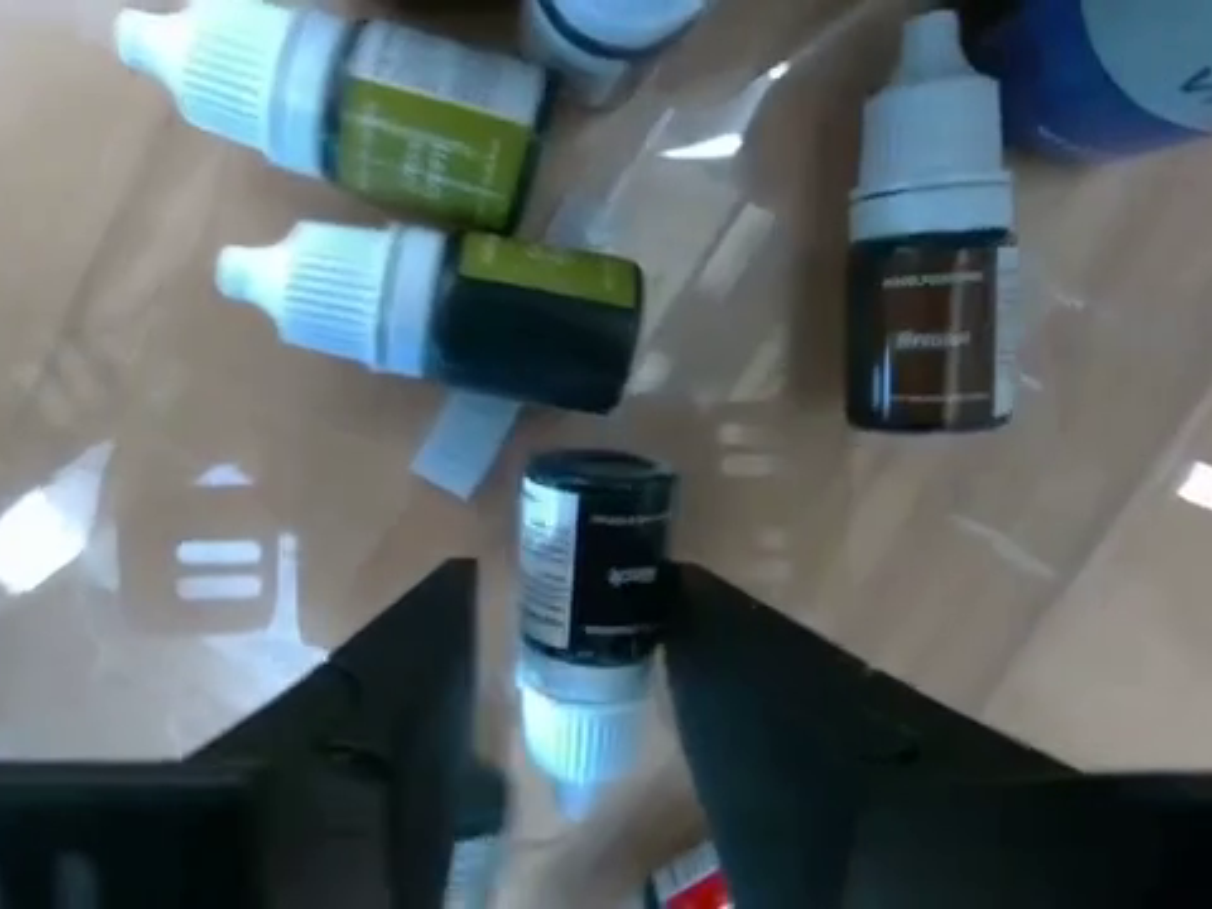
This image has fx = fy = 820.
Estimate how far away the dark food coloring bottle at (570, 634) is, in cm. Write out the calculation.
Real span ≈ 1.7 cm
Edge pixels: (519, 634), (660, 636)
Span in the image = √((660 − 519)² + (636 − 634)²) = 141 px
Distance = focal length × real span / span in the image = 820 × 1.7 / 141 = 9.9 cm
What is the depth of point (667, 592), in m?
0.10
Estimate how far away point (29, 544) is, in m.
0.12
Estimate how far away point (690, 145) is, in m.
0.12
